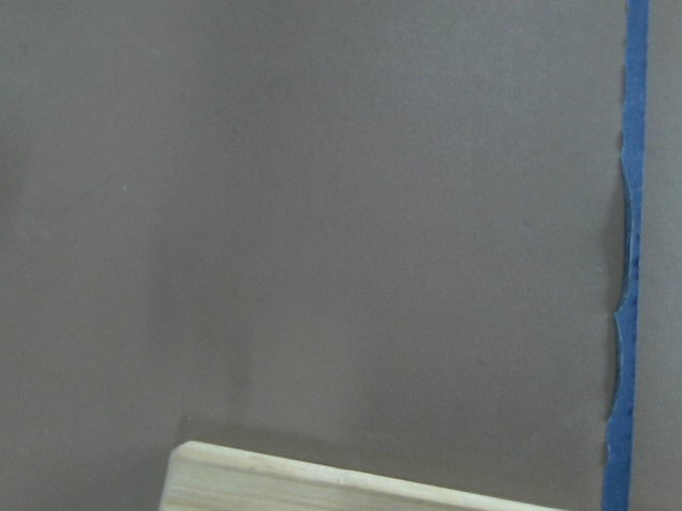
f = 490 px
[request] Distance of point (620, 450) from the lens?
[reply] Approximately 193mm.
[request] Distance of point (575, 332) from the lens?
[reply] Approximately 202mm.
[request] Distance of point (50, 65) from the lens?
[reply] Approximately 238mm.
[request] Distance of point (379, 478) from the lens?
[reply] Approximately 188mm.
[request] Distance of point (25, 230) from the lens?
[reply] Approximately 222mm.
